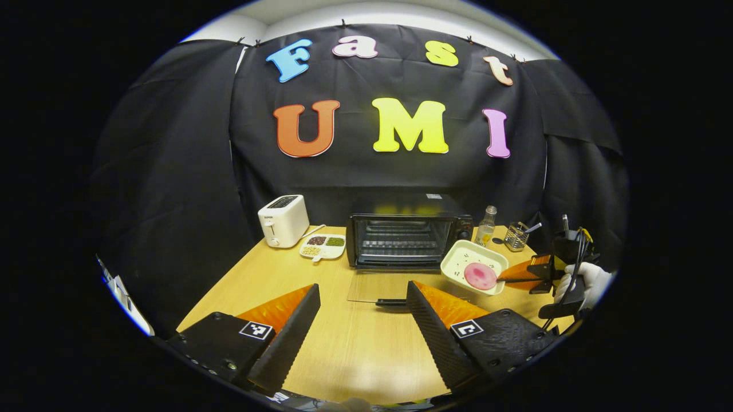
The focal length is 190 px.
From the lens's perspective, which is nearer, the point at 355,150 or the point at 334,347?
the point at 334,347

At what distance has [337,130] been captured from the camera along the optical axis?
70.3 cm

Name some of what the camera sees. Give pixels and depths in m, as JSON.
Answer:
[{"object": "table", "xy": [349, 343], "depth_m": 0.262}, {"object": "glossy black metal electric oven", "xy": [408, 239], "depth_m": 0.556}]

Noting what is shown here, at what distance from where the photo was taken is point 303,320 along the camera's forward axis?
0.323 feet

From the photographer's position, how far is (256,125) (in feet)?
2.05

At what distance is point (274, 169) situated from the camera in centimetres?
72.0

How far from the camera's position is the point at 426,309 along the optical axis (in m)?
0.10

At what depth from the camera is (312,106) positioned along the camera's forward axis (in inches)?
25.79

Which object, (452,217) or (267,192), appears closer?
(452,217)

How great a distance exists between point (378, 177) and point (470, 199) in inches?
17.81

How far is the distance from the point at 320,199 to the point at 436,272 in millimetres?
563

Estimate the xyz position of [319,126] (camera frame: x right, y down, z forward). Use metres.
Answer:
(-0.192, -0.406, 0.689)

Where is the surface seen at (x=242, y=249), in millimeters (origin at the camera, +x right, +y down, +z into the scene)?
(-604, 221, 739)

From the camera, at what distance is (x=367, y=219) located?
43.4 cm

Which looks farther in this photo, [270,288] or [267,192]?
[267,192]

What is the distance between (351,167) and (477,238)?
57.5cm

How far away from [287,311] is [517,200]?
43.35 inches

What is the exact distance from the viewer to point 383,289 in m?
0.42
